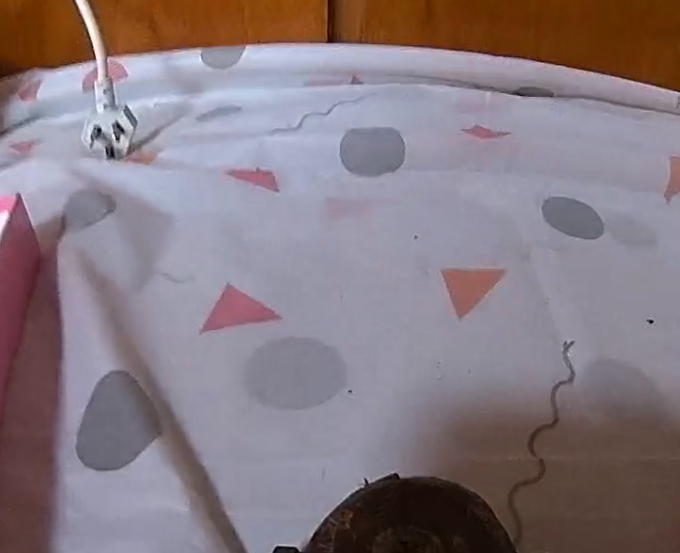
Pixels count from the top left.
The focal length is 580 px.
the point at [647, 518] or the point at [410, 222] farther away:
The point at [410, 222].
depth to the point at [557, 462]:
14.2 cm.
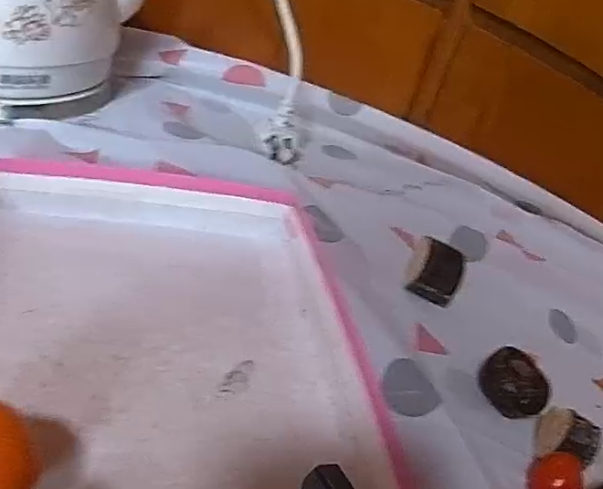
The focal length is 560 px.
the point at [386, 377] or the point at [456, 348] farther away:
The point at [456, 348].
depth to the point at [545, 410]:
31.2 cm.
